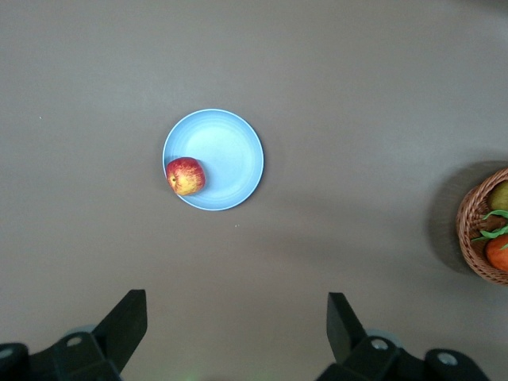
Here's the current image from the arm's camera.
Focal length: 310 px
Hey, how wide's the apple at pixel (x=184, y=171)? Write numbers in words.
Seven centimetres.
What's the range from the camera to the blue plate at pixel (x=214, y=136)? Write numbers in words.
Sixty-one centimetres.
